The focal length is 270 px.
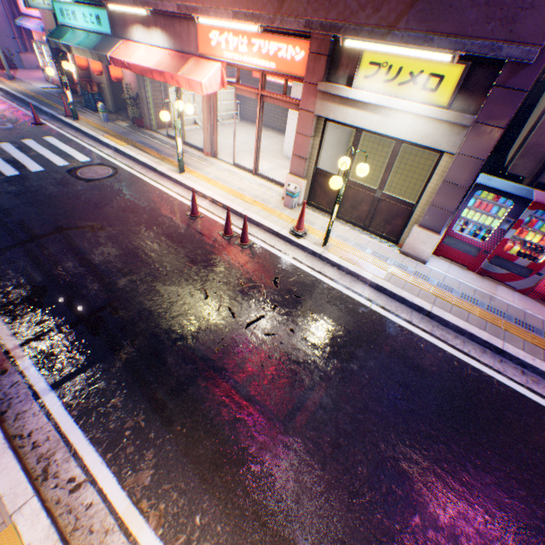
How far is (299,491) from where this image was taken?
342 cm

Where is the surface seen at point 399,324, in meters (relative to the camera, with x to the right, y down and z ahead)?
(2.69, 1.09, 5.75)

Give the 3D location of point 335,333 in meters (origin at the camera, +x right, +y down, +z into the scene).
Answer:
(1.23, 1.20, 5.36)

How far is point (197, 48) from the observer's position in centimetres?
842

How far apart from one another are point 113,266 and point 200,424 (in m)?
4.00

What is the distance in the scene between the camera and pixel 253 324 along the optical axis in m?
5.29

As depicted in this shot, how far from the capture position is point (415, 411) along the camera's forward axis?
14.3 ft

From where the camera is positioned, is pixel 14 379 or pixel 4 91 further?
pixel 4 91

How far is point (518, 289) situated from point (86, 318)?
951 centimetres

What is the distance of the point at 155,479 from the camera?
334cm

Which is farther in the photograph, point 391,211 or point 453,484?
point 391,211

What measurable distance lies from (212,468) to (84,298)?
3.93 metres

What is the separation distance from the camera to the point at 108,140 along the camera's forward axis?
11.1m

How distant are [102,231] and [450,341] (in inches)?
331

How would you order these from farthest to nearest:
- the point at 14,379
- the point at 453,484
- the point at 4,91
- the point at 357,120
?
the point at 4,91 > the point at 357,120 > the point at 14,379 > the point at 453,484

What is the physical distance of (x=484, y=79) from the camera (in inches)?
199

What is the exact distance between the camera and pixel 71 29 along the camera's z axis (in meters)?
11.9

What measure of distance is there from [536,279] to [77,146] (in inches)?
609

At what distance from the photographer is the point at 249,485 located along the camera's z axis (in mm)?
3400

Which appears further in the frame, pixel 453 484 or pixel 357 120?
pixel 357 120

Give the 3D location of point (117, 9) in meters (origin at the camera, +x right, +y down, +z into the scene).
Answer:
(-5.11, -8.69, 9.02)

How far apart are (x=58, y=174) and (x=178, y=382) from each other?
8.72 metres

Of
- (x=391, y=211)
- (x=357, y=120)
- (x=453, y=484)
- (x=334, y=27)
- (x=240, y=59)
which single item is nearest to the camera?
(x=453, y=484)
